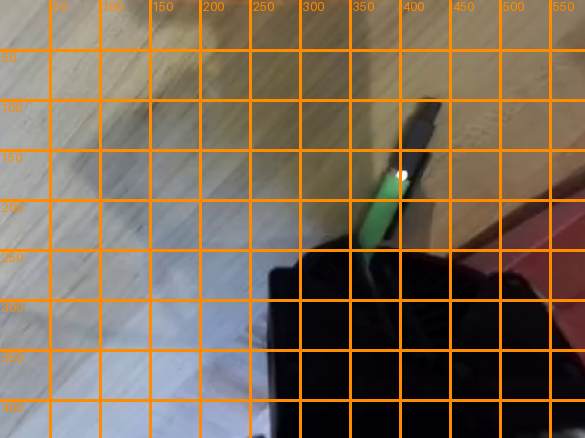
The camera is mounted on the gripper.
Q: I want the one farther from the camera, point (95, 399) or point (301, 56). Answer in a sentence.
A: I think point (95, 399).
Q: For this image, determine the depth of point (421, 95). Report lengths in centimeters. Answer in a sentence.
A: That's 19 cm.
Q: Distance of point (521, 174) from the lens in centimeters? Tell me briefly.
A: Around 22 cm.
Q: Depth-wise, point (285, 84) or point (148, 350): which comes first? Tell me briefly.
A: Going with point (285, 84).
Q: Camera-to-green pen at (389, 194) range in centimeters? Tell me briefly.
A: 20 cm or so.
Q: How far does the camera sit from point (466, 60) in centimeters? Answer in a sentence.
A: It's 19 cm away.
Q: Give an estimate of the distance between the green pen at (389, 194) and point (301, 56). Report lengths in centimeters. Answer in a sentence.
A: It comes to 7 cm.
